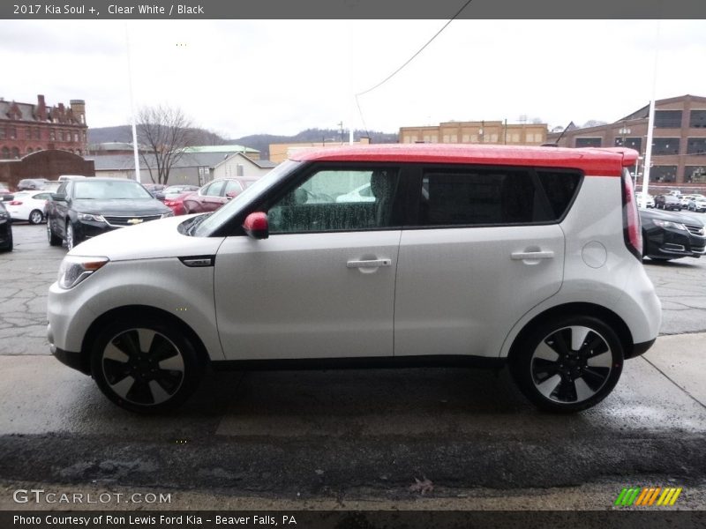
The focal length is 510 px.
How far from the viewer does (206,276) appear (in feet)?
10.6

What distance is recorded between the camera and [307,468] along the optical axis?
290cm

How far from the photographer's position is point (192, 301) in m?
3.23

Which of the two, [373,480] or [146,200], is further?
[146,200]

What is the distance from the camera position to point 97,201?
10.2 metres

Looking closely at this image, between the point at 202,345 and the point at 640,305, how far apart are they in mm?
2869

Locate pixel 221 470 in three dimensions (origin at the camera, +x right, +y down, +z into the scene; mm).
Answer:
(-735, 1156, 2881)

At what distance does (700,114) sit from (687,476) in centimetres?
7435

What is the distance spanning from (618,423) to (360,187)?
7.63 ft

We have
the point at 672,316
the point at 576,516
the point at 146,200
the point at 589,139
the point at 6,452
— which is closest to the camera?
the point at 576,516

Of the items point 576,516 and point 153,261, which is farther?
point 153,261

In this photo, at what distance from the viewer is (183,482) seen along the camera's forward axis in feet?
9.07

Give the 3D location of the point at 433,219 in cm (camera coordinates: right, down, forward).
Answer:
(52, -29, 330)

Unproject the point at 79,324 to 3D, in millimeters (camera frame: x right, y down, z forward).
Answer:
(-1739, 385, 3270)

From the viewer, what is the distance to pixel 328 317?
3.29m

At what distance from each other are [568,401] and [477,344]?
2.47 ft

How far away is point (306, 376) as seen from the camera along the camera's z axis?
4199 mm

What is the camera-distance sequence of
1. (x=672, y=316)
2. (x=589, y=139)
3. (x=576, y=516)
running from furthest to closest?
(x=589, y=139), (x=672, y=316), (x=576, y=516)

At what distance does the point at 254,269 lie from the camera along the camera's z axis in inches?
127

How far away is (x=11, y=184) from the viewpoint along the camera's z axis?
196 feet

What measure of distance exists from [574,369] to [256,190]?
7.92 feet

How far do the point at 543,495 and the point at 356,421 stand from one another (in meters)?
1.24

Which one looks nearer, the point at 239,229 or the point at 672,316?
the point at 239,229
